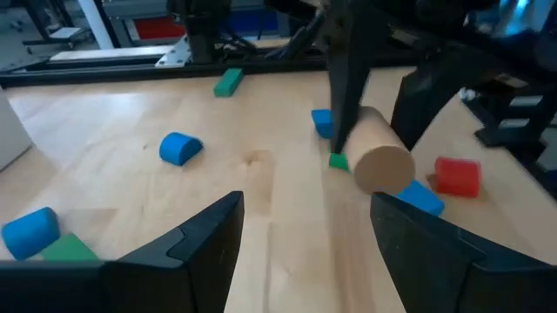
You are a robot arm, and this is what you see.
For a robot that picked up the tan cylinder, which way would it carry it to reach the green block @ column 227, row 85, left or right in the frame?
left
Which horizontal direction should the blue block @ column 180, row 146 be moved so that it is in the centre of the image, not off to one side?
right
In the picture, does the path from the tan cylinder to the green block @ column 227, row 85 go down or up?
up
